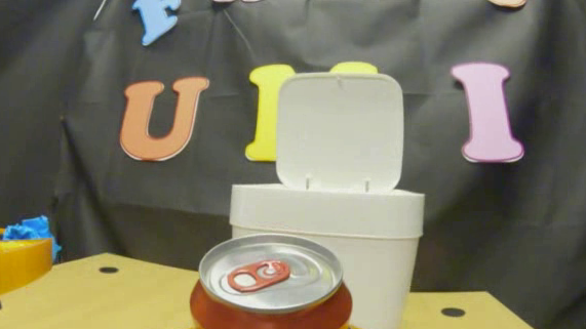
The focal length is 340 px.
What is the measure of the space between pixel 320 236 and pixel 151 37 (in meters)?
1.099

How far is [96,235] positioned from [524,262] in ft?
4.247

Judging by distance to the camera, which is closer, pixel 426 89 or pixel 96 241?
pixel 426 89

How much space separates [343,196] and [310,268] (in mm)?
183

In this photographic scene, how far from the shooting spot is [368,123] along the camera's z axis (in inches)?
18.72

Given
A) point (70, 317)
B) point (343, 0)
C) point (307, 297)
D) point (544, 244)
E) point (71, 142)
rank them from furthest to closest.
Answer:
point (71, 142) → point (343, 0) → point (544, 244) → point (70, 317) → point (307, 297)

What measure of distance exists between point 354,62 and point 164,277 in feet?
2.687

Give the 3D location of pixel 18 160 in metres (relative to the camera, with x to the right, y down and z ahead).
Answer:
(-0.899, -0.041, 0.805)

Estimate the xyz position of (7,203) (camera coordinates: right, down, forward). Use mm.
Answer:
(-911, 116, 748)

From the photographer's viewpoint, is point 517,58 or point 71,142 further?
point 71,142

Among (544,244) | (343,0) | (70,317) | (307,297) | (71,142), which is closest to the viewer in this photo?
(307,297)

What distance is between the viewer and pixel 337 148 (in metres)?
0.488

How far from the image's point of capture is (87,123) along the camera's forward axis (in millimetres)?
990

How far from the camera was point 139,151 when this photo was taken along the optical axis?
0.938 m

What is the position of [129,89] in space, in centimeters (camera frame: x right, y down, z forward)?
(-54.9, -30.1, 99.8)

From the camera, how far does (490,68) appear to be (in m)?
0.718

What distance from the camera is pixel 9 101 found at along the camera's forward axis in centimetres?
77.1

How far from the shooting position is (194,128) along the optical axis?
3.001 feet

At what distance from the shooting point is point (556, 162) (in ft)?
2.113

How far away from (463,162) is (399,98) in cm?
37.6

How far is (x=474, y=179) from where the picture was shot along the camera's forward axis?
70.7cm

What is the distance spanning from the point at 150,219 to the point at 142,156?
0.222 meters

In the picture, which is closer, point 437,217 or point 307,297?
point 307,297
